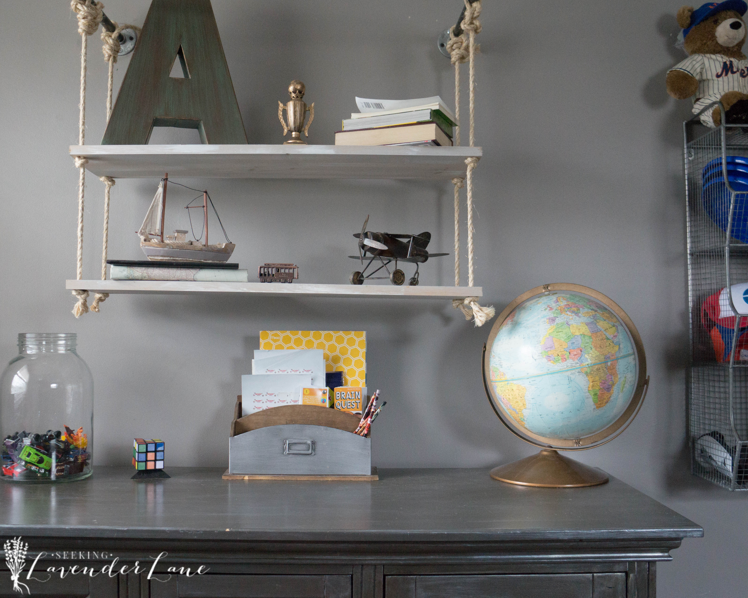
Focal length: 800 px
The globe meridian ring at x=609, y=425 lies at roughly 60 inches from the camera.
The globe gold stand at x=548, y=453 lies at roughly 61 inches from the camera.
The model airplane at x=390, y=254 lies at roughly 62 inches from the camera.
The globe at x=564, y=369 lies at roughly 57 inches from the camera.
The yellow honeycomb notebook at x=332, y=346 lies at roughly 64 inches from the camera.
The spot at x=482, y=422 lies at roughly 67 inches from the camera.
